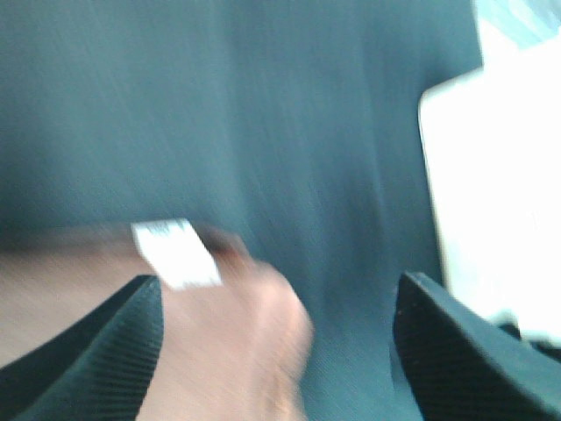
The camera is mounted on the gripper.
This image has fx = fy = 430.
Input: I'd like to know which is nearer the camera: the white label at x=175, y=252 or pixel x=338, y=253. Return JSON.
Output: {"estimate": "white label at x=175, y=252"}
